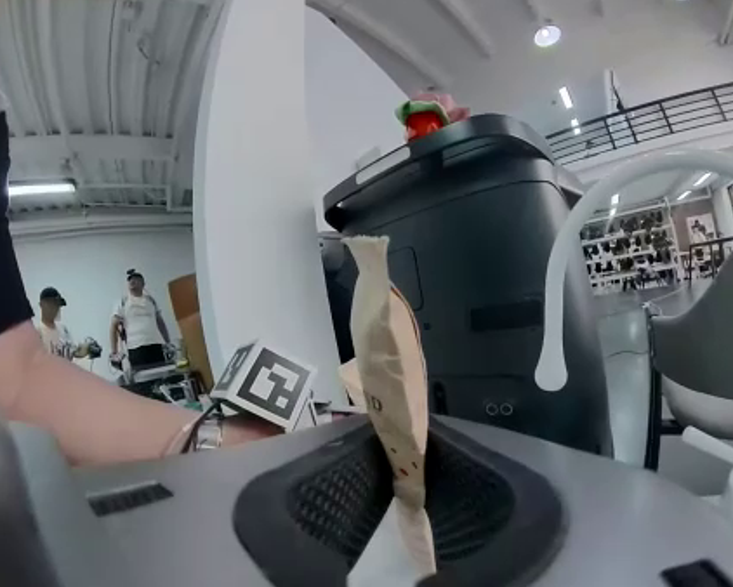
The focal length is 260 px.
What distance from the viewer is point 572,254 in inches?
13.63

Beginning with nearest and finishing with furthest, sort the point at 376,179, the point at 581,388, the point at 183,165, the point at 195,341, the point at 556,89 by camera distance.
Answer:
1. the point at 581,388
2. the point at 376,179
3. the point at 195,341
4. the point at 183,165
5. the point at 556,89

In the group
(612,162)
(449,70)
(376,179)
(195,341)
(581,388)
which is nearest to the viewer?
(581,388)

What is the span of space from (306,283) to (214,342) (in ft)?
0.71

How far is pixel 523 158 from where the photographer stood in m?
0.35

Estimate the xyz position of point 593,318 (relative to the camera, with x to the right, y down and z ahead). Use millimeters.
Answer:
(379, 47, 342)

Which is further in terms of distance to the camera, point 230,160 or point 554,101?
point 554,101

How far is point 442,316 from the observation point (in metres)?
0.45

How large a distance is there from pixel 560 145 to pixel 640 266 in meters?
2.96

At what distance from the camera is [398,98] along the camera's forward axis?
2.47 meters

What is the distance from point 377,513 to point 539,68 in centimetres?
644.7

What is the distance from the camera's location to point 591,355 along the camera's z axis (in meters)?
0.33

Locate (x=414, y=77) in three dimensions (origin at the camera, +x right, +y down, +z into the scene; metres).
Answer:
(0.829, -4.473, 4.379)

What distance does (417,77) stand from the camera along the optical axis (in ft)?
14.47

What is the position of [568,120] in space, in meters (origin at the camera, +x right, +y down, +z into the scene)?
(4.024, -3.594, 3.735)

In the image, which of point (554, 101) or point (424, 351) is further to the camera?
point (554, 101)

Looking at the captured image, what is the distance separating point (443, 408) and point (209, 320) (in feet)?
1.56

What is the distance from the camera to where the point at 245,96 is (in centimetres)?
50.1

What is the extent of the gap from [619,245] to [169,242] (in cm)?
782.8

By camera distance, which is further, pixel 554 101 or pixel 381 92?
pixel 554 101

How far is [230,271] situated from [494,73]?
20.746ft

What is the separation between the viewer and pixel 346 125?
6.446ft

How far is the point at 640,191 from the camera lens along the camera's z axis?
3191mm
